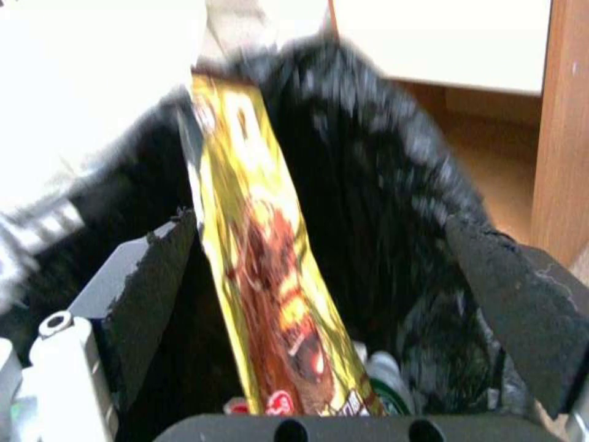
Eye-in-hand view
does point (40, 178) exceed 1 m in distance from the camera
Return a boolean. False
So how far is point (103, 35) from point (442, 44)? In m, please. About 0.506 m apart.
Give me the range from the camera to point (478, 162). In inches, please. About 25.1 in.
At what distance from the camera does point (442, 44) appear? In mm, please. Point (442, 44) sits about 426 mm away.
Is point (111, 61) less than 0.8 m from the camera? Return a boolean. True
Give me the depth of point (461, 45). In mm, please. Close to 402 mm.
